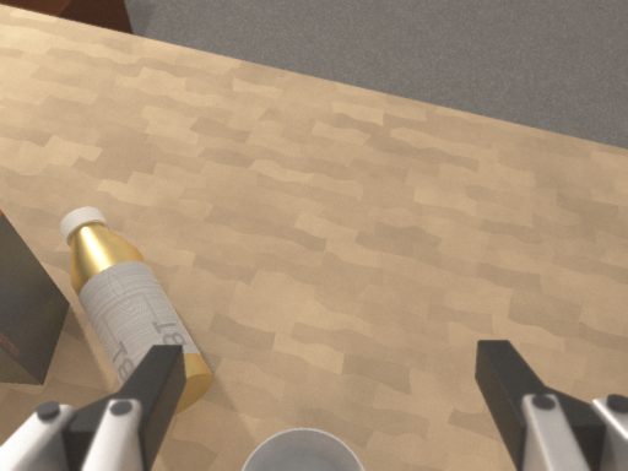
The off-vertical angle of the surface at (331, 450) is 4°.
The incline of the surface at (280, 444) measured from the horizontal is 87°.
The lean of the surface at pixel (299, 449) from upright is 5°.
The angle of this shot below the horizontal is 57°.
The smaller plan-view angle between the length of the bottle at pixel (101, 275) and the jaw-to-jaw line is 56°.
